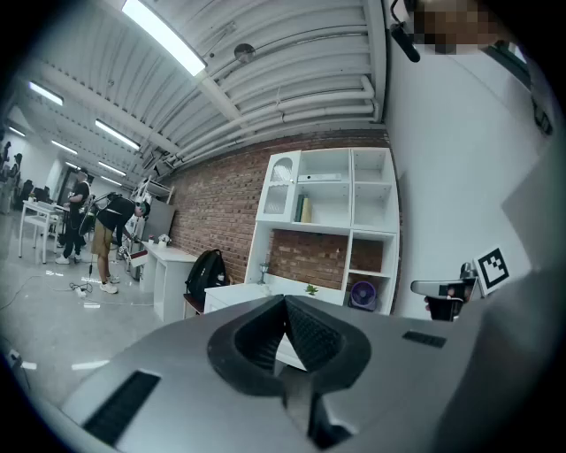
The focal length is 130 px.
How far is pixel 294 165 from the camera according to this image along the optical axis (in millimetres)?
1066

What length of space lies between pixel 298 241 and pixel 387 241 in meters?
0.741

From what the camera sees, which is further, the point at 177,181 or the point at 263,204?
the point at 177,181

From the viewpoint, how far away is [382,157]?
2.830 feet

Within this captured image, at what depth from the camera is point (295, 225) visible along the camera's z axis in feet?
3.225

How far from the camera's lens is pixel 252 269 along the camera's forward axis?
1083 millimetres

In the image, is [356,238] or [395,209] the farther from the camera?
[356,238]

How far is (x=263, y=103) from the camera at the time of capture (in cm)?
148.5

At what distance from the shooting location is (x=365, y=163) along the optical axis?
98.4cm

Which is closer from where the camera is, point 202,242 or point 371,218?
point 371,218

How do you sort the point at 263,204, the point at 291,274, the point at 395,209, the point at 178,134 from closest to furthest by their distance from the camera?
the point at 395,209 < the point at 263,204 < the point at 291,274 < the point at 178,134

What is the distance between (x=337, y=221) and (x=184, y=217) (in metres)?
2.599

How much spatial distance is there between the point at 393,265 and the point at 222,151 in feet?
9.420

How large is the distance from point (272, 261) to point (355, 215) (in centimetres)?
87.1

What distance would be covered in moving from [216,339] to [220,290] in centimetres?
86.4

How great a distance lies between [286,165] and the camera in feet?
3.635

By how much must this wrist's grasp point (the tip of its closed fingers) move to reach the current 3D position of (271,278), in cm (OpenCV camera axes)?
(-10.5, 41.2, 107.0)

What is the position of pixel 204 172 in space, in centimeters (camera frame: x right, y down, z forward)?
(-151.8, -106.7, 229.6)

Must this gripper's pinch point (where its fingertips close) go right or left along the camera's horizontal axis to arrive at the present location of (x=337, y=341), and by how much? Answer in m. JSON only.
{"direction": "right", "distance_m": 0.020}

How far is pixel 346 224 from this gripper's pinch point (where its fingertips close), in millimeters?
813

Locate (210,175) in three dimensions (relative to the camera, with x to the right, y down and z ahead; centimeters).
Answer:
(-132.0, -94.7, 218.0)

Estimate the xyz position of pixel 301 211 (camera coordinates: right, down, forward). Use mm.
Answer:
(147, -124, 1048)

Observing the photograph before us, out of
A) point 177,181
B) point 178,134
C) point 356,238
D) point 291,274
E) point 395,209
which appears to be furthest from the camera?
point 177,181

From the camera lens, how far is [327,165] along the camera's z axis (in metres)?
1.146

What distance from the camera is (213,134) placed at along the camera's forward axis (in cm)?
171.7

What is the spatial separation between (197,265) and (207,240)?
59.5 centimetres

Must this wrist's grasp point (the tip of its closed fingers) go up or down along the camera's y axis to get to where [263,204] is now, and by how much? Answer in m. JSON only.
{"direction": "up", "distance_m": 0.243}
